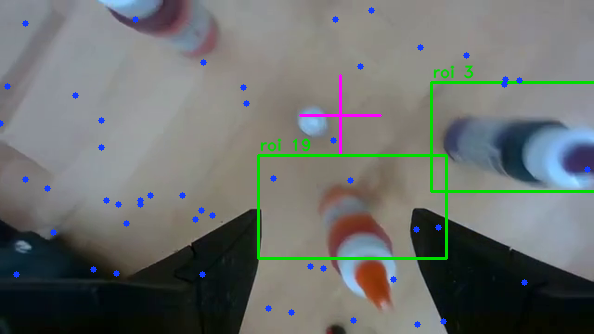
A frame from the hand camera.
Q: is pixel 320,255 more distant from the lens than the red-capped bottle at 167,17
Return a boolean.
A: true
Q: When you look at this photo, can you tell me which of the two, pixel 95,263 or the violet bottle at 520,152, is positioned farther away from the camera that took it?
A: Between pixel 95,263 and the violet bottle at 520,152, the greater distance from the camera belongs to pixel 95,263.
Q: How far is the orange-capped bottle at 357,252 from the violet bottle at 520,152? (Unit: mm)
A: The orange-capped bottle at 357,252 and the violet bottle at 520,152 sit about 97 millimetres from each other.
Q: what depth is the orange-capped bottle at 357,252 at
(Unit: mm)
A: From the lens, the orange-capped bottle at 357,252 is about 149 millimetres away.
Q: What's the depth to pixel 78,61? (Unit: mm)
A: The range from the camera to pixel 78,61 is 217 millimetres.
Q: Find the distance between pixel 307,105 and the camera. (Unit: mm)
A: The z-distance from the camera to pixel 307,105 is 224 millimetres.
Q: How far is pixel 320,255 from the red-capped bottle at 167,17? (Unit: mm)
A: A string stretched from pixel 320,255 to the red-capped bottle at 167,17 would measure 197 millimetres.
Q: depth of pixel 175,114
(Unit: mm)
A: The distance between the lens and pixel 175,114 is 225 millimetres.
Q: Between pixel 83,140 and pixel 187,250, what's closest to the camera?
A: Of pixel 83,140 and pixel 187,250, the lower depth value goes to pixel 187,250.
